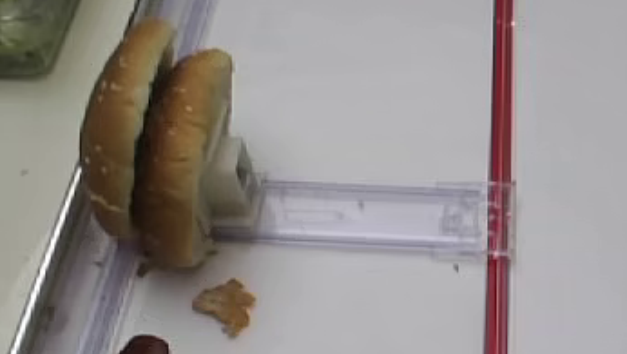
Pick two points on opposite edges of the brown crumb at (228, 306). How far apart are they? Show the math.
Actual span ≈ 2.3 cm
Opposite edges: (211, 289), (247, 325)
Span in the image = √((247 - 211)² + (325 - 289)²) = 51 px
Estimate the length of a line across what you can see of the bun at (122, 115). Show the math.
Actual span ≈ 7.8 cm
Opposite edges: (99, 222), (143, 20)
Span in the image = √((143 - 99)² + (222 - 20)²) = 207 px
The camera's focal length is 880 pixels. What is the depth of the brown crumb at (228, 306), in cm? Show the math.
Distance = focal length · actual span / span in the image = 880 · 2.3 / 51 = 39.7 cm
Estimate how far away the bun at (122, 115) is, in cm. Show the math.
Distance = focal length · actual span / span in the image = 880 · 7.8 / 207 = 33.2 cm
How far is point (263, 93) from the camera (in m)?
0.443
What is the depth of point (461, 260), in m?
0.389
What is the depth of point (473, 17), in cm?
47.5
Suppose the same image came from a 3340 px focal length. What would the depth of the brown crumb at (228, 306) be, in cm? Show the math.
Distance = focal length · actual span / span in the image = 3340 · 2.3 / 51 = 150.6 cm
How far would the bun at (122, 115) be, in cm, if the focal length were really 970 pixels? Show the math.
Distance = focal length · actual span / span in the image = 970 · 7.8 / 207 = 36.6 cm
